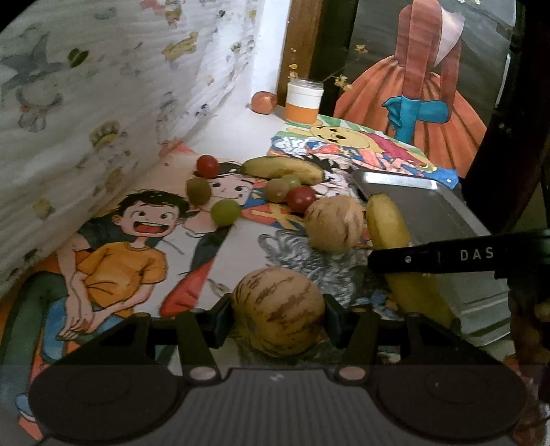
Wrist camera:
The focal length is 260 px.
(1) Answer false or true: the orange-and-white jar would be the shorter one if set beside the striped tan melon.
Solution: false
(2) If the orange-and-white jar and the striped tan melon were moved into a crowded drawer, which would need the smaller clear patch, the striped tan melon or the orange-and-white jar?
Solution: the striped tan melon
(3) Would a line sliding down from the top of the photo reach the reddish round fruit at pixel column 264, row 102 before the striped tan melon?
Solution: yes
